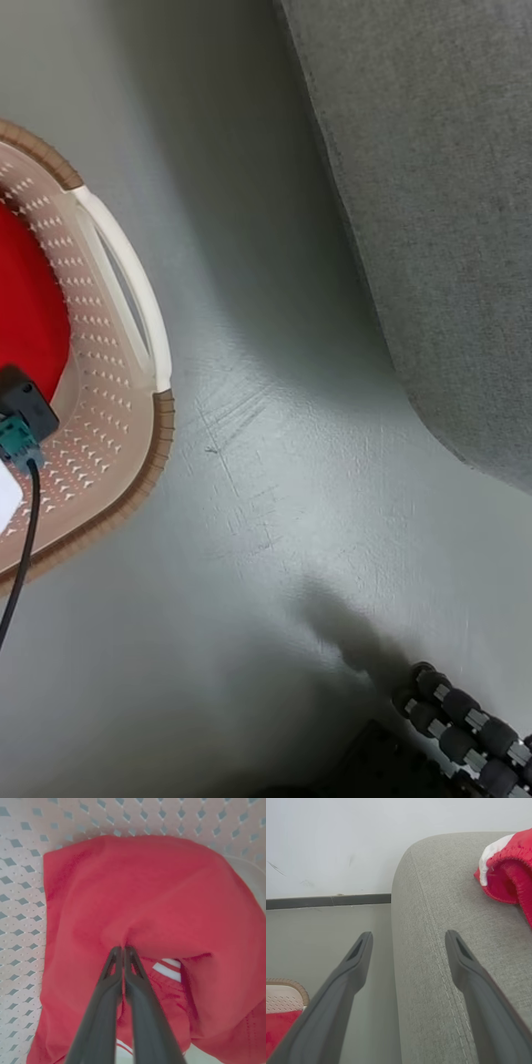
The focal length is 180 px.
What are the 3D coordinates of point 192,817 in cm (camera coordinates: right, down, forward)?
(3.3, -6.3, 9.9)

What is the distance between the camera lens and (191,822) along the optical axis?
0.103 metres

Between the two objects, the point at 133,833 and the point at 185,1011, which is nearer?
the point at 133,833

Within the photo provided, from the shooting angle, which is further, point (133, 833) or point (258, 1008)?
point (258, 1008)

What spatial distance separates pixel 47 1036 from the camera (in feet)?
0.543

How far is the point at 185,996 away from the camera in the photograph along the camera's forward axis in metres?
0.158

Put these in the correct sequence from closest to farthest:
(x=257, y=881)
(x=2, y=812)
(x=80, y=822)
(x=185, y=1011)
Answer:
(x=2, y=812), (x=80, y=822), (x=257, y=881), (x=185, y=1011)

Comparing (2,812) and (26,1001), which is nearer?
(2,812)

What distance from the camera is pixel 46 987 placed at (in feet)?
0.516

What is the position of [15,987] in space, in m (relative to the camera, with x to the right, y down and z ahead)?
(-0.098, 0.048, 0.147)

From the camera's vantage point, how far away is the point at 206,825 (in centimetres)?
10.4

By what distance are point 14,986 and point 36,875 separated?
0.307 feet

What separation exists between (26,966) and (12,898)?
0.059m

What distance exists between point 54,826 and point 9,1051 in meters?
0.185

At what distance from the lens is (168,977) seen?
15.8 cm

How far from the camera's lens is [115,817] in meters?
0.108

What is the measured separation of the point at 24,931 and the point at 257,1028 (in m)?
0.208

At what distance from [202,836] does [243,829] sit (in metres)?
0.023

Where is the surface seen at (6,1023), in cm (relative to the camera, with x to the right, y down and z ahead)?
(-10.5, 7.7, 14.5)

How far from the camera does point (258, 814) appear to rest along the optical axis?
0.284 feet

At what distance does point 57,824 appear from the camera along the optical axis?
10.9 centimetres

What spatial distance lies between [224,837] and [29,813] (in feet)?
0.381

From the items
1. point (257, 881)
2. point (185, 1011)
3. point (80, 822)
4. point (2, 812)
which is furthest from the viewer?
point (185, 1011)
